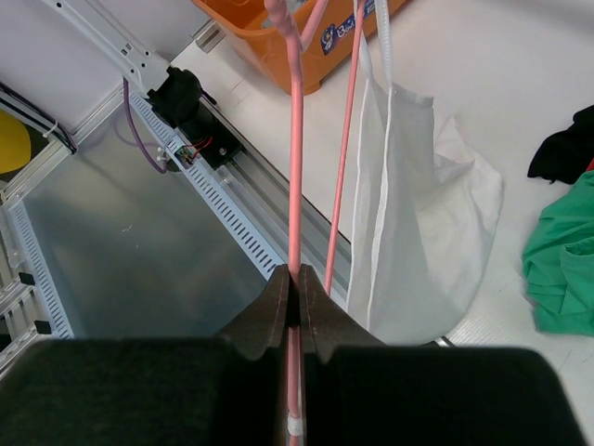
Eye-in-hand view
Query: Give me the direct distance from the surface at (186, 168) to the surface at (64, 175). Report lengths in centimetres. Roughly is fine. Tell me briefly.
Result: Just about 34 cm.
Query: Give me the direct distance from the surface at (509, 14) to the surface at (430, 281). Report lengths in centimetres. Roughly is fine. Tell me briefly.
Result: Just about 46 cm.
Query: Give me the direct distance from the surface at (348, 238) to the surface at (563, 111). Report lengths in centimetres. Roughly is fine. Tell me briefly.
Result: Just about 34 cm.
